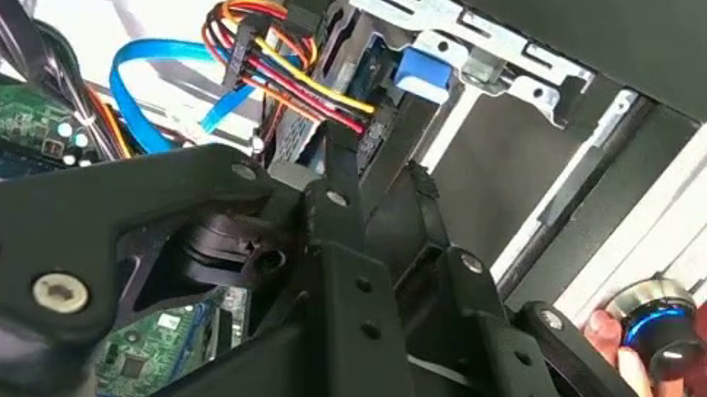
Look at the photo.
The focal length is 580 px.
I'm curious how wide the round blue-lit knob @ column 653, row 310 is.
about 58 millimeters
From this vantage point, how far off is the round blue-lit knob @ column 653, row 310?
about 433 millimeters
